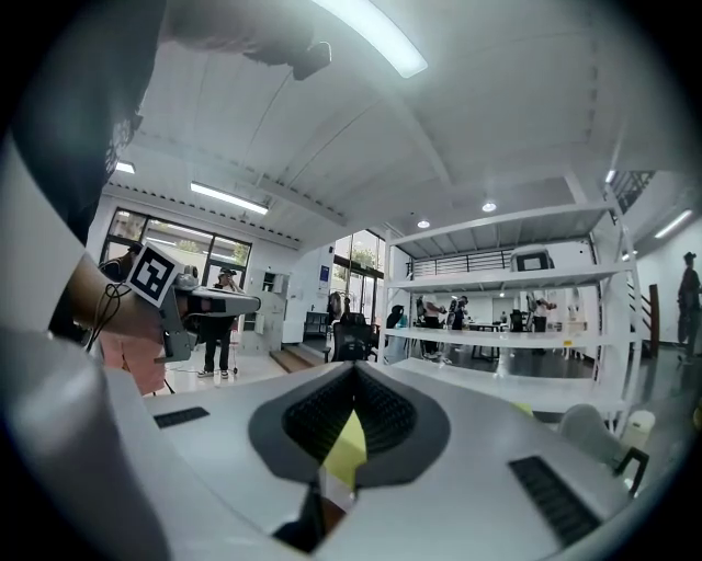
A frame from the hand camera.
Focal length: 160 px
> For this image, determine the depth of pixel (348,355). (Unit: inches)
Approximately 78.4 in.
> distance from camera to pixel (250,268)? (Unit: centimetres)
Pixel (250,268) sits about 356.0 cm away.
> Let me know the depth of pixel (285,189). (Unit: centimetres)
Depth: 222.9 cm.
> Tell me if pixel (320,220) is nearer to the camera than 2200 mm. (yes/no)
No
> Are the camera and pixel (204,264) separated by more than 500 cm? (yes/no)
No
